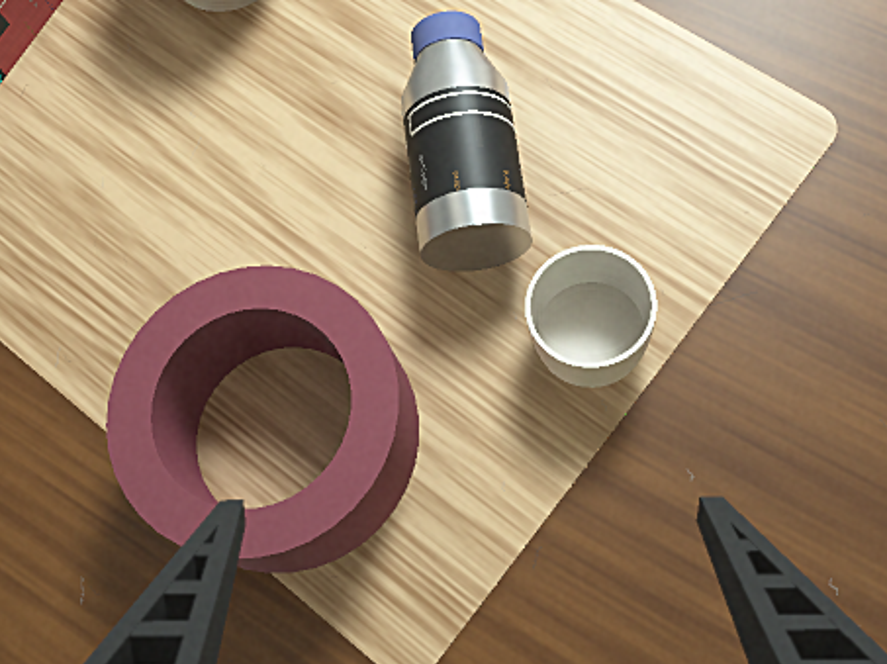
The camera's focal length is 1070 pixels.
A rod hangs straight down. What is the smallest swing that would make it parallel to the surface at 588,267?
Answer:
approximately 3°
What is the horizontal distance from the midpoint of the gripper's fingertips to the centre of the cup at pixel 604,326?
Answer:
approximately 11.1cm
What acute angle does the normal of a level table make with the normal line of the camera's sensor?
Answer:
approximately 20°
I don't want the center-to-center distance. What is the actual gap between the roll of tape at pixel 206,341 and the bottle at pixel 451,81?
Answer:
approximately 3.3cm
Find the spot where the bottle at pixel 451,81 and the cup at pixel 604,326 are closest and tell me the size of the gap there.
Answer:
approximately 1.5cm
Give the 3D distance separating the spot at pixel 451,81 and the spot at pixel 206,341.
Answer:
approximately 14.1cm
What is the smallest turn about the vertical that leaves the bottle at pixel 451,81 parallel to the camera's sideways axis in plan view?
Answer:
approximately 83°
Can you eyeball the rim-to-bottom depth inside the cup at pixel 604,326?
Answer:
approximately 3.0cm
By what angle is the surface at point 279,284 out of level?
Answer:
approximately 0°
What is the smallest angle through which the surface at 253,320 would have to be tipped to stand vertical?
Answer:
approximately 0°
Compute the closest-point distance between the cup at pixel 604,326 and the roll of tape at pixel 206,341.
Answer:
approximately 5.1cm
